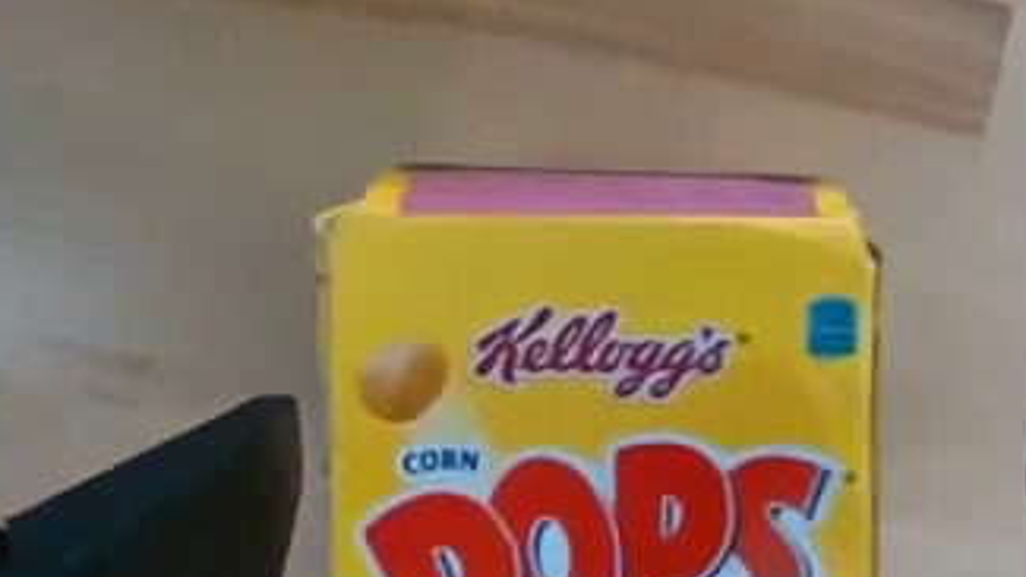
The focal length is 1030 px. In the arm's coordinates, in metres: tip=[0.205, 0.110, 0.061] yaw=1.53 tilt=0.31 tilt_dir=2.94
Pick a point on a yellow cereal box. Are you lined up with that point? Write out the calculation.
Yellow cereal box: at (595, 537)
Going straight down, the gripper lands at: (646, 402)
Offset right in the picture ≈ -0.006 m
Offset up in the picture ≈ -0.018 m
Picture right, in the arm's axes = (cos(yaw), sin(yaw)) = (cos(1.53), sin(1.53)) = (0.041, 0.999)
Picture up, in the arm's axes = (-sin(yaw), cos(yaw)) = (-0.999, 0.041)
Move = offset right × picture right + offset up × picture up = -0.006 × (0.041, 0.999) + (-0.018) × (-0.999, 0.041) = (0.018, -0.007) m
New position = tip + move = (0.205, 0.110) + (0.018, -0.007) = (0.223, 0.103) m
Distance to move = √(0.018² + (-0.007)²) = 0.019 m
Lined up (within 0.02 m)? 0.019 < 0.02, so yes
